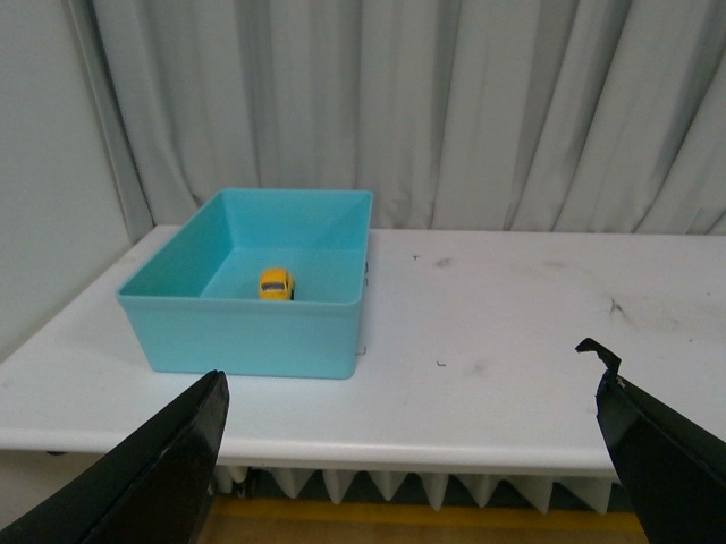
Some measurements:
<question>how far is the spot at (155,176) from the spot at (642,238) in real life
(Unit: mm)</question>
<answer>My estimate is 819 millimeters.</answer>
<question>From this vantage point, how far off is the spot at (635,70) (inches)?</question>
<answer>Roughly 23.6 inches.</answer>
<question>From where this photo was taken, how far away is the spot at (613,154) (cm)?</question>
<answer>Somewhere near 66.0 centimeters.</answer>
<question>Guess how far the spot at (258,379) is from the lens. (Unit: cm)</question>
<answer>47.7 centimeters, roughly.</answer>
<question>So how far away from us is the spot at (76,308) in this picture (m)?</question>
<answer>0.592 meters.</answer>
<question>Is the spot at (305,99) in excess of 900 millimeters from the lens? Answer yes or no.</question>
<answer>No.</answer>
